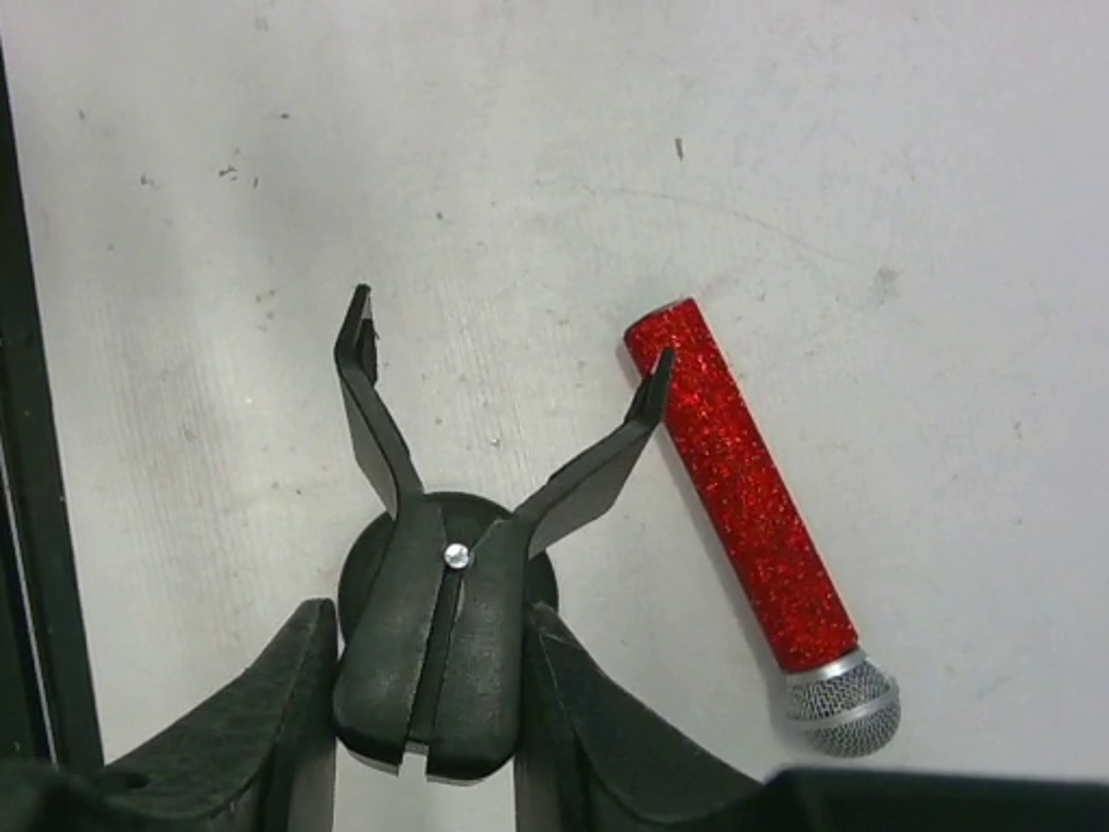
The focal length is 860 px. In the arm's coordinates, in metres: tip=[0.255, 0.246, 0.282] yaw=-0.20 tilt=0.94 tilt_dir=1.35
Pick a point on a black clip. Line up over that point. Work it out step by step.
Black clip: pixel (434, 640)
Spot straight below the gripper: (429, 624)
Error right in the picture ~ 0.001 m
Error up in the picture ~ -0.001 m
Picture right, in the arm's axes = (cos(yaw), sin(yaw)) = (cos(-0.20), sin(-0.20)) = (0.980, -0.199)
Picture up, in the arm's axes = (-sin(yaw), cos(yaw)) = (0.199, 0.980)
Move = error right * picture right + error up * picture up = 0.001 * (0.980, -0.199) + (-0.001) * (0.199, 0.980) = (0.001, -0.001) m
New position = tip + move = (0.255, 0.246) + (0.001, -0.001) = (0.256, 0.245) m
Distance to move = sqrt(0.001**2 + (-0.001)**2) = 0.001 m
Already lined up (within 0.02 m)? 0.001 < 0.02, so yes
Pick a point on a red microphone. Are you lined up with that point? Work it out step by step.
Red microphone: pixel (750, 516)
Spot straight below the gripper: (429, 624)
Error right in the picture ~ 0.153 m
Error up in the picture ~ 0.037 m
Picture right, in the arm's axes = (cos(yaw), sin(yaw)) = (cos(-0.20), sin(-0.20)) = (0.980, -0.199)
Picture up, in the arm's axes = (-sin(yaw), cos(yaw)) = (0.199, 0.980)
Move = error right * picture right + error up * picture up = 0.153 * (0.980, -0.199) + 0.037 * (0.199, 0.980) = (0.157, 0.006) m
New position = tip + move = (0.255, 0.246) + (0.157, 0.006) = (0.412, 0.252) m
Distance to move = sqrt(0.157**2 + 0.006**2) = 0.157 m
Lined up (within 0.02 m)? 0.157 >= 0.02, so no
